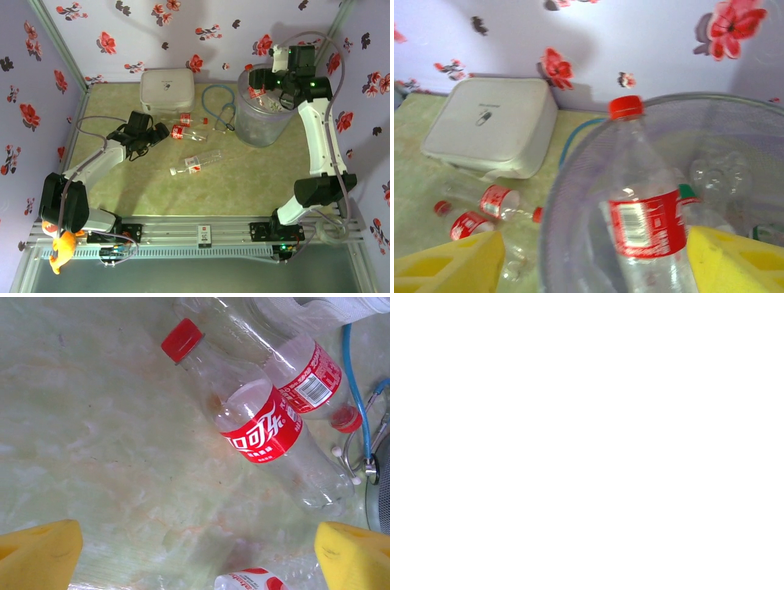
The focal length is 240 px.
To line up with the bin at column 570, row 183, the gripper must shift left.
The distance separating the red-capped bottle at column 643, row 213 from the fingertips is 0.096 m.
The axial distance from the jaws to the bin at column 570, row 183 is 0.109 m.
